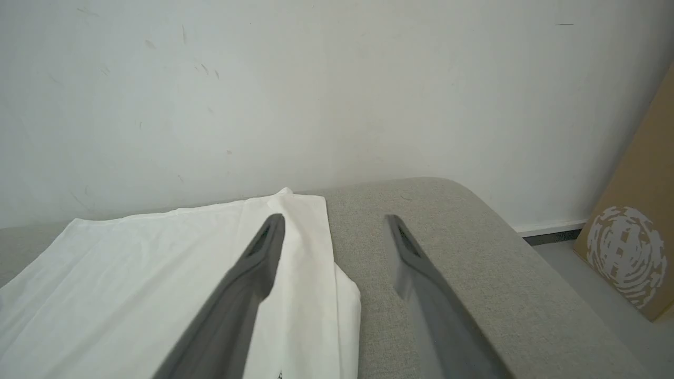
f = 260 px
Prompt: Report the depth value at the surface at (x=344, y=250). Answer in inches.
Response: roughly 12.4 in

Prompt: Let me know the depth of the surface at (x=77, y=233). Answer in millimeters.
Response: roughly 392 mm

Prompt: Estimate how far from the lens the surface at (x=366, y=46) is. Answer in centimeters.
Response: roughly 45.3 cm

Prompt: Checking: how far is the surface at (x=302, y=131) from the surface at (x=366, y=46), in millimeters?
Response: roughly 197 mm

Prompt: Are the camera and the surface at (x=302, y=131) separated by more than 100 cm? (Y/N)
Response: N

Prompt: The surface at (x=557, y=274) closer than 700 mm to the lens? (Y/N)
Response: Y

